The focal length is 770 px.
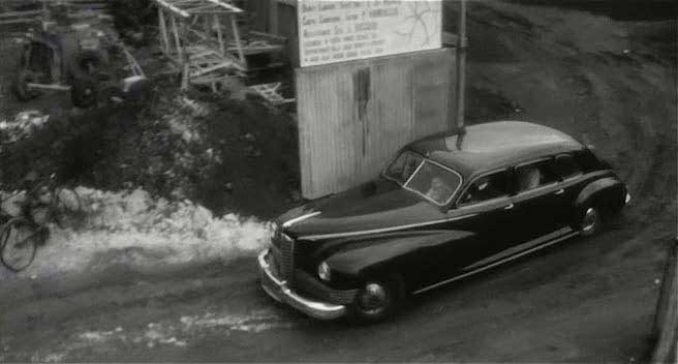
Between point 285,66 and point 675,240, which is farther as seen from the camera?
point 285,66

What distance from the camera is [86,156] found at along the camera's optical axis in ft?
35.1

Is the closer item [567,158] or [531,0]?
[567,158]

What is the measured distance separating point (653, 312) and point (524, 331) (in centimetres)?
151

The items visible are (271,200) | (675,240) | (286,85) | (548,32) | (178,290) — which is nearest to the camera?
(675,240)

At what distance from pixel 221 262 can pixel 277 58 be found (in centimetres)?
504

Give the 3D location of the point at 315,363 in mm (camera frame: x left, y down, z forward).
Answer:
(231, 1798, 7656)

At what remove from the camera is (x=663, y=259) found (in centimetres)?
955

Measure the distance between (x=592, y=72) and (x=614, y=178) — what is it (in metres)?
6.55

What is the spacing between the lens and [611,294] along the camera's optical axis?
880 cm

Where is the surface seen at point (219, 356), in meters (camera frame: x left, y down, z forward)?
(1.20, 1.75, 7.77)

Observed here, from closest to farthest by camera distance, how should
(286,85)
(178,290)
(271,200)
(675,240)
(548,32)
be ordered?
(675,240) < (178,290) < (271,200) < (286,85) < (548,32)

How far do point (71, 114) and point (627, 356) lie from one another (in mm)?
8225

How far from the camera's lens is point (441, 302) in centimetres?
873

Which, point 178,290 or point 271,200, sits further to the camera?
point 271,200

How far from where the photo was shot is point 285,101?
12.2 metres

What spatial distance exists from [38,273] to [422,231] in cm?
462

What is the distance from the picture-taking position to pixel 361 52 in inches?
427

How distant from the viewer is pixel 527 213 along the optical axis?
9180mm

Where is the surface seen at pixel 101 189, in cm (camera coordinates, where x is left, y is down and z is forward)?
(322, 11, 1048)

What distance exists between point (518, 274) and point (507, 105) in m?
5.67

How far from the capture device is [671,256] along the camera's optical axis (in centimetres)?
749

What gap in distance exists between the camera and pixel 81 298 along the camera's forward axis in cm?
878
